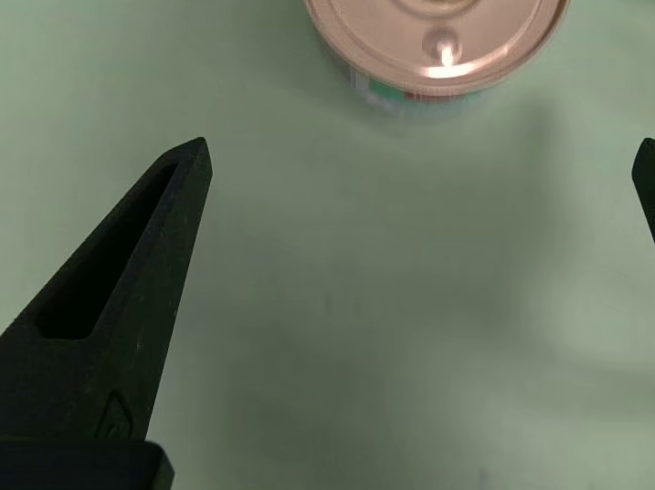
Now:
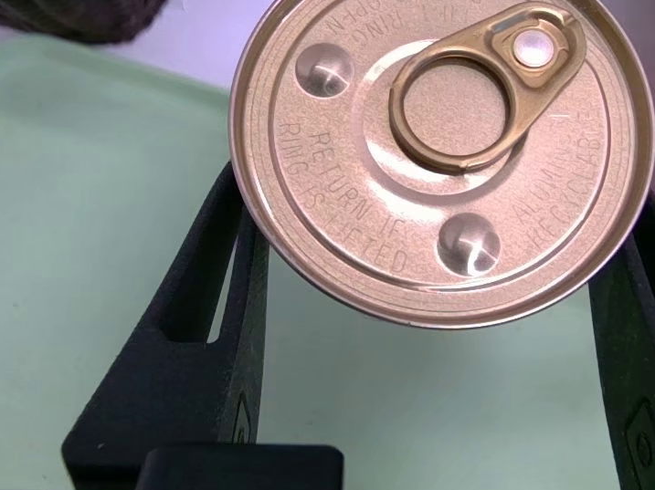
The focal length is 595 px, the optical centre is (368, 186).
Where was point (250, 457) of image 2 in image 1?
on the gripper
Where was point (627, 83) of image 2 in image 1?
moved
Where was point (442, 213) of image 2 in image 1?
moved
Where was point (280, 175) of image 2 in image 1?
moved
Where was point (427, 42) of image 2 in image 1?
moved
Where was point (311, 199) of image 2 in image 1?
moved
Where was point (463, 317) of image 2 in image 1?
moved
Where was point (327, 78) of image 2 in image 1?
moved
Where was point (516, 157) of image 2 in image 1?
moved
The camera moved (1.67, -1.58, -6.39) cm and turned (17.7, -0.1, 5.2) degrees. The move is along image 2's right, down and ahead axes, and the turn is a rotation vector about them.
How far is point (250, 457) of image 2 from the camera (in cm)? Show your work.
Same point in image 1: it moves with the camera, so can't triangulate
Depth by eye ≈ 6.5 cm
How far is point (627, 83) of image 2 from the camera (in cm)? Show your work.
Same point in image 1: it moved, so can't triangulate
Depth by eye ≈ 10.2 cm
